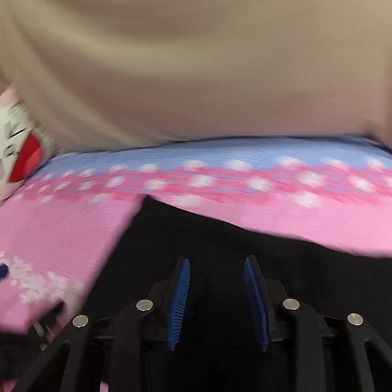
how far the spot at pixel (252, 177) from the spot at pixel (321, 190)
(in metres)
Approximately 0.128 metres.
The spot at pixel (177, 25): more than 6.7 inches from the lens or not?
Yes.
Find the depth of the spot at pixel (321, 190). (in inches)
I'd estimate 12.8 inches.
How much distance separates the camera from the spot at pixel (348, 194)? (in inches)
That's 12.0 inches.
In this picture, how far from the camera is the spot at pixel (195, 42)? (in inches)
Roughly 11.1 inches from the viewpoint.
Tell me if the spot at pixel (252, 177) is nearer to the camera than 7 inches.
No.
